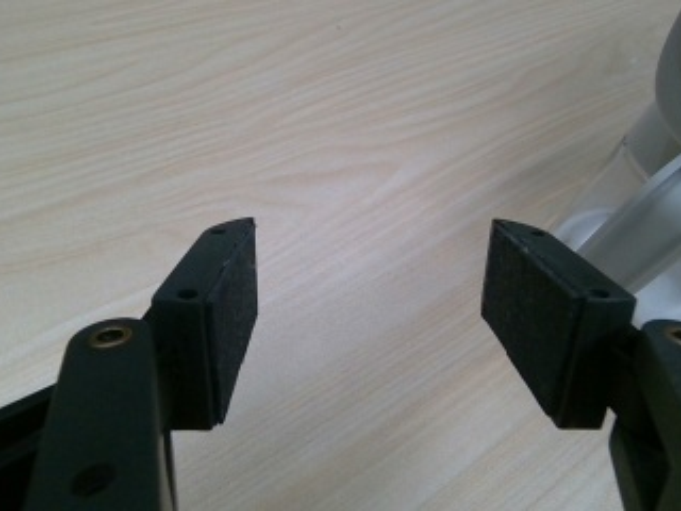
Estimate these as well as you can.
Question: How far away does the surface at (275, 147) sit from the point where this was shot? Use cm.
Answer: 24.2 cm

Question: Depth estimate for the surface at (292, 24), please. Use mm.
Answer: 310 mm

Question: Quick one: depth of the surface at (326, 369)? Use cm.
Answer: 17.8 cm

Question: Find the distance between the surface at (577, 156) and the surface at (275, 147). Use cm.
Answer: 17.6 cm

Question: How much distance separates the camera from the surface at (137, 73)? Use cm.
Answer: 26.2 cm

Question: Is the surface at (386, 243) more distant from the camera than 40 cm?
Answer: no

